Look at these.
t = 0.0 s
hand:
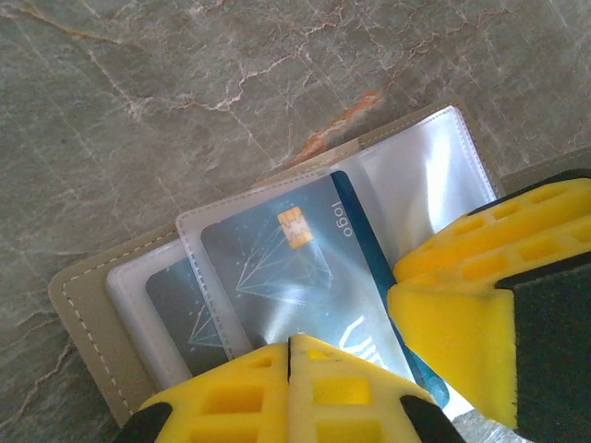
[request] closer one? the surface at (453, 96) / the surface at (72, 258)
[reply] surface at (72, 258)
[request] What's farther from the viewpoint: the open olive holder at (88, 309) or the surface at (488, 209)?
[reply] surface at (488, 209)
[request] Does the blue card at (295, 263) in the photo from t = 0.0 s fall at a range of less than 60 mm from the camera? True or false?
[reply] False.
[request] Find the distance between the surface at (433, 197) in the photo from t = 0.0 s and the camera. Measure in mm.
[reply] 138
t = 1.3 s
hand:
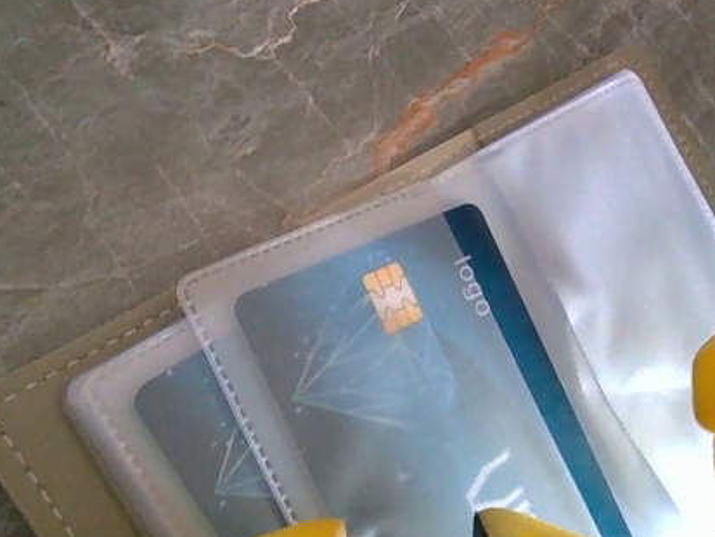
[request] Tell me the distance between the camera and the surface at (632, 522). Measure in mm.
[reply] 130
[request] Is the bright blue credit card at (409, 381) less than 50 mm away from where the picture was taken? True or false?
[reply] False.
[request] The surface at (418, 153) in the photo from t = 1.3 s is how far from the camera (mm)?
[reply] 139
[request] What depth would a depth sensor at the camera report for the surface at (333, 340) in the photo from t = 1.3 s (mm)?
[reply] 112
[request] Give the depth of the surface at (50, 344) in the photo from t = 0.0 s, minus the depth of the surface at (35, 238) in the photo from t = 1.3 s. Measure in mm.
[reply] -22
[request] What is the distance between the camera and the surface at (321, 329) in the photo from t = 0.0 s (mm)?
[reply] 106
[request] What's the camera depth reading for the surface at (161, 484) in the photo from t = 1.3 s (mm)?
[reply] 106
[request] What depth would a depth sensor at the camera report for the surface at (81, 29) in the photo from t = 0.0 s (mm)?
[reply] 99
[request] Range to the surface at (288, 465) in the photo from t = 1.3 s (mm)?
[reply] 108
